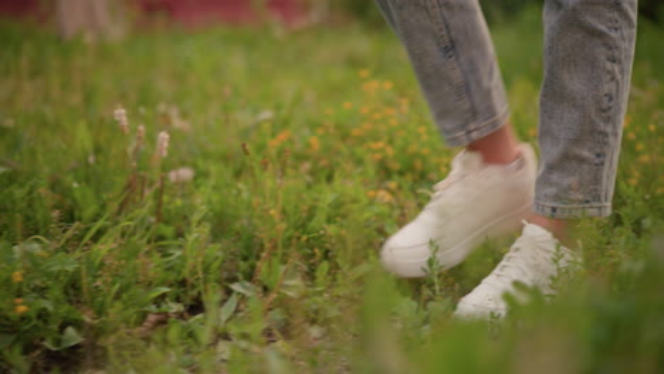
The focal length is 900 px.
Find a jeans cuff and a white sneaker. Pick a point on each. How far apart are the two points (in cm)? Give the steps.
Jeans cuff: pixel (572, 210), depth ≈ 123.1 cm
White sneaker: pixel (464, 213), depth ≈ 135.1 cm
Offset in the image plane ≈ 13.0 cm
Depth offset = 135.1 − 123.1 = 12.0 cm
Straight-line distance = √(offset in the image plane² + depth offset²) = √(13.0² + 12.0²) = 17.7 cm
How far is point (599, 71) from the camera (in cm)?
119.6
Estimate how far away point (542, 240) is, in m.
1.246
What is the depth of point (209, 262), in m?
1.318
